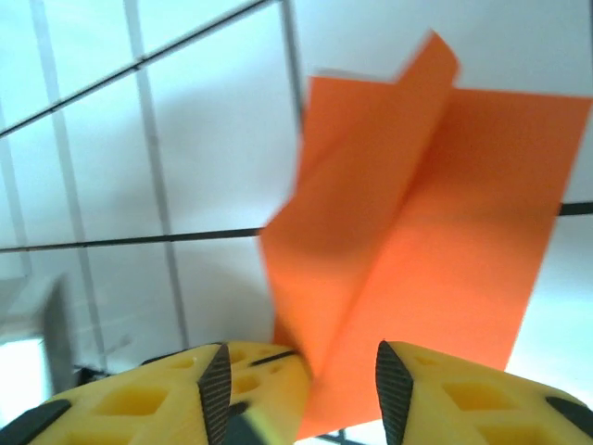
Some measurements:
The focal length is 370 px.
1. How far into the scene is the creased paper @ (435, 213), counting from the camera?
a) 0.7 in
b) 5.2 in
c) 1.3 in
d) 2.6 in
b
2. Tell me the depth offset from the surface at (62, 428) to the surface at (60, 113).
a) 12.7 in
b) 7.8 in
b
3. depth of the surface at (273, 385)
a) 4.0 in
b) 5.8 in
b
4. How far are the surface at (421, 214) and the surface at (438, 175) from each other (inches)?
0.6 in
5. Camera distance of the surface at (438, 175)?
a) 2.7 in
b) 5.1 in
b
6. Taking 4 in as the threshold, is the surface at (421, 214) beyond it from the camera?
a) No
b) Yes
b
